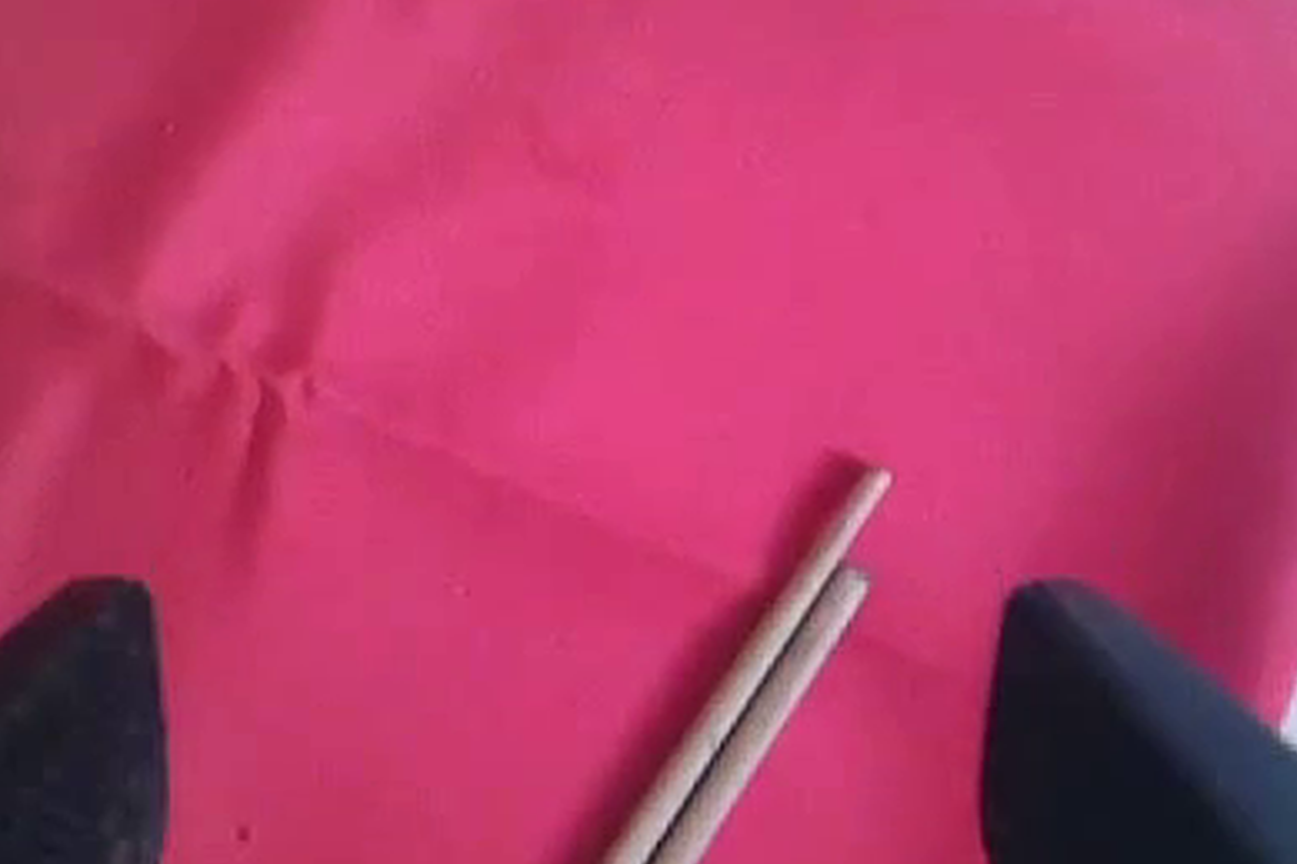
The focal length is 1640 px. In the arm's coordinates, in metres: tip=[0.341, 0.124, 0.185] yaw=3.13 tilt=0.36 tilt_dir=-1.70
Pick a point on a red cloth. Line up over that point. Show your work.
Red cloth: pixel (351, 131)
Where the gripper would land: (511, 416)
Error right in the image: about -0.033 m
Error up in the image: about 0.055 m
Image right, in the arm's axes = (cos(yaw), sin(yaw)) = (cos(3.13), sin(3.13)) = (-1.000, 0.012)
Image up, in the arm's axes = (-sin(yaw), cos(yaw)) = (-0.012, -1.000)
Move = error right * image right + error up * image up = -0.033 * (-1.000, 0.012) + 0.055 * (-0.012, -1.000) = (0.032, -0.055) m
Goal = tip + move = (0.341, 0.124) + (0.032, -0.055) = (0.373, 0.069) m
Distance to move = sqrt(0.032^2 + (-0.055)^2) = 0.064 m
Already lined up (within 0.02 m)? 0.064 >= 0.02, so no
